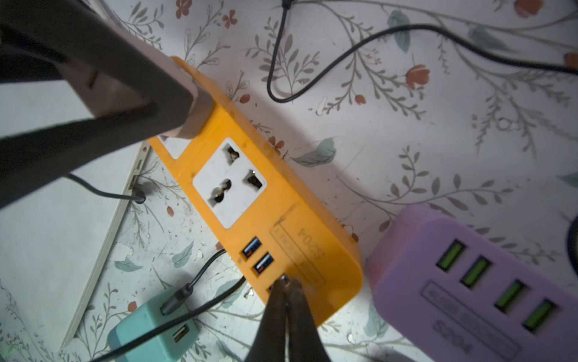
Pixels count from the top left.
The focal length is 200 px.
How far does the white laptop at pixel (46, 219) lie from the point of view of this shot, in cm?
18.1
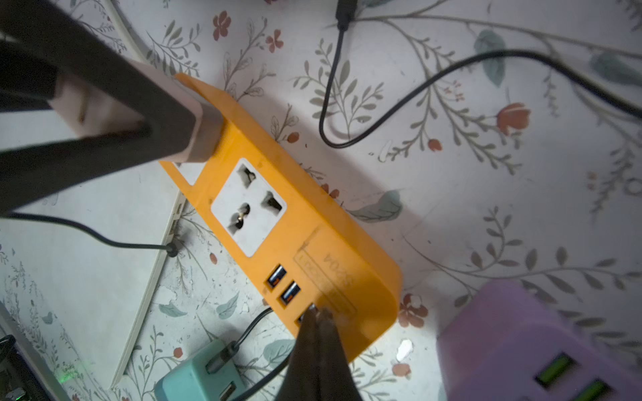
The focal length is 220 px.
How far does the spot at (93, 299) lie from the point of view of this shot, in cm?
19.8
